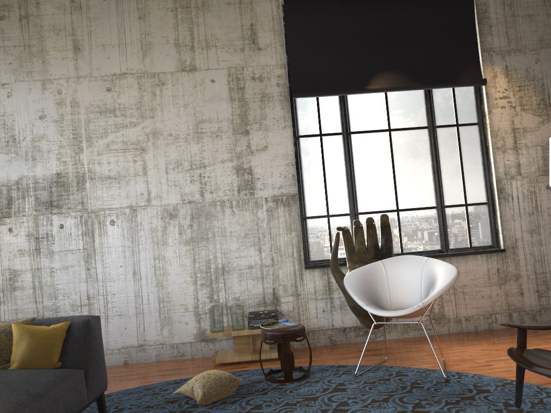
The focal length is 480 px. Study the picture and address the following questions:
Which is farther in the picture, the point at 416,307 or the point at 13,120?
the point at 13,120

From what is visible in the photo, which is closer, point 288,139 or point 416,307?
point 416,307

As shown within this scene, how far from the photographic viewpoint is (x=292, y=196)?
19.3ft

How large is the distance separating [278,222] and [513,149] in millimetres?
3122

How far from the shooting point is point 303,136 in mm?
6043

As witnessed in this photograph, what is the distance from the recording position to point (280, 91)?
5.97 metres

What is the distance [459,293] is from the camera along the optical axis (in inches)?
232

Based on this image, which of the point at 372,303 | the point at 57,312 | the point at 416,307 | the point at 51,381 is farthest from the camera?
the point at 57,312

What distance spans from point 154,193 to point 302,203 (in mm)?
1819

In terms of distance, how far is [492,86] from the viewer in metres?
6.10

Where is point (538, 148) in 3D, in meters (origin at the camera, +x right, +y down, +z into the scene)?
(3.36, -0.94, 6.08)

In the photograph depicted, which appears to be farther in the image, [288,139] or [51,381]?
[288,139]

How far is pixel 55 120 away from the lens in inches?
229

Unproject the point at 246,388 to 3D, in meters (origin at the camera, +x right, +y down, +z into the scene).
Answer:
(-0.26, 1.46, 4.18)

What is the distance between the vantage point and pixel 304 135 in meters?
6.05

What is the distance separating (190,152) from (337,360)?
9.80 ft

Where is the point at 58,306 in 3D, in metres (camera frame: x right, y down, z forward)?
(-2.57, 1.01, 5.66)

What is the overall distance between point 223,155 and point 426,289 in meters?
2.89

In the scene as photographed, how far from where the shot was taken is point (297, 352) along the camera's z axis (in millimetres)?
5506

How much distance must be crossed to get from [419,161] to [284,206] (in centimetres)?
185

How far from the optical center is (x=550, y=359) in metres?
3.03

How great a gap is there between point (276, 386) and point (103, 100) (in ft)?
13.1

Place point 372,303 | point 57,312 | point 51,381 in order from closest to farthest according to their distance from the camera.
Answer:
point 51,381, point 372,303, point 57,312
